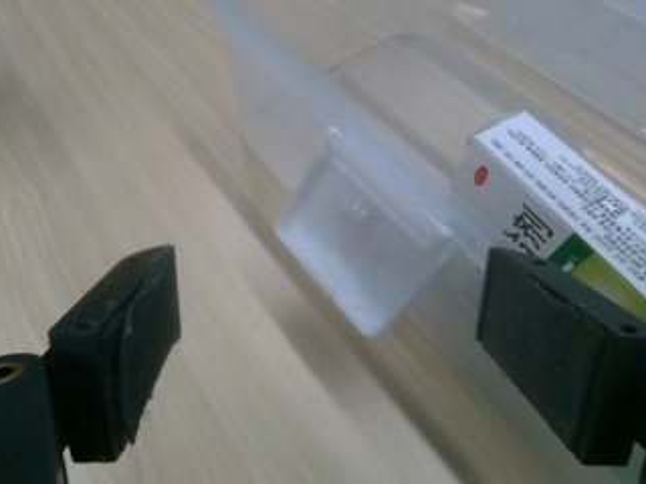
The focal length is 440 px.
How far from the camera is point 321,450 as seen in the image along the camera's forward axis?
0.20 meters

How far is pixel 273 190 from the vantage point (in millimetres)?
274

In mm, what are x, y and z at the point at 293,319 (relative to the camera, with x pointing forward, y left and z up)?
(233, 16, -41)

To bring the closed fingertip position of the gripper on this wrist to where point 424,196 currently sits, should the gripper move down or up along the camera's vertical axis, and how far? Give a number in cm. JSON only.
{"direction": "up", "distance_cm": 2.2}

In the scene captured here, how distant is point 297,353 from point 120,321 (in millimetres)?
163

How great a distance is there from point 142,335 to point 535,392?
7.3 cm

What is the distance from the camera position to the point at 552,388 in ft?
0.27

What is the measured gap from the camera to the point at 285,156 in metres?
0.25

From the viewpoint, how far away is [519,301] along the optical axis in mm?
90

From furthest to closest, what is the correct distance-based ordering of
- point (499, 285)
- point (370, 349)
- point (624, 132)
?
point (624, 132) > point (370, 349) > point (499, 285)

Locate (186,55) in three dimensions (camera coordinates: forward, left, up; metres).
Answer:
(0.336, 0.107, 0.147)

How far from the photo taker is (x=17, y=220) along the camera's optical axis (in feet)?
0.84

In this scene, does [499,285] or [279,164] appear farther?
[279,164]

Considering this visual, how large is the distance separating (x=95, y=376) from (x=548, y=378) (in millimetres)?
77

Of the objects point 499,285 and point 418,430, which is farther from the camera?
point 418,430

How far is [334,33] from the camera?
35.3cm

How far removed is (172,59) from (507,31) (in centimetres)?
26.5

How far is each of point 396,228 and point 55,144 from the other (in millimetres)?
254

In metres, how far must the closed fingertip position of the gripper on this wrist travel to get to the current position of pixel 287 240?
0.09

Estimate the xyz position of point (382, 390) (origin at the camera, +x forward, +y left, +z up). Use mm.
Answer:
(217, -29, -72)

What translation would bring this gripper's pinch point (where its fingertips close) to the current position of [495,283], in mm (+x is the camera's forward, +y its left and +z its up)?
(-15, -37, -2)

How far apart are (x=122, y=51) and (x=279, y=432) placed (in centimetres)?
31.0

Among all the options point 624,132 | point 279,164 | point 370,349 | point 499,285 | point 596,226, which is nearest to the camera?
point 499,285

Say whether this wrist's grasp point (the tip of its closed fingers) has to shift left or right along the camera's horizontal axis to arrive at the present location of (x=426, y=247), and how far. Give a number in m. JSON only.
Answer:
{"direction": "right", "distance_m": 0.036}

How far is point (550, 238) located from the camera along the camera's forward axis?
163 mm

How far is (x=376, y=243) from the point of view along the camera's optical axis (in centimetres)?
16.9

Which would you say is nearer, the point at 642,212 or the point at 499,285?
the point at 499,285
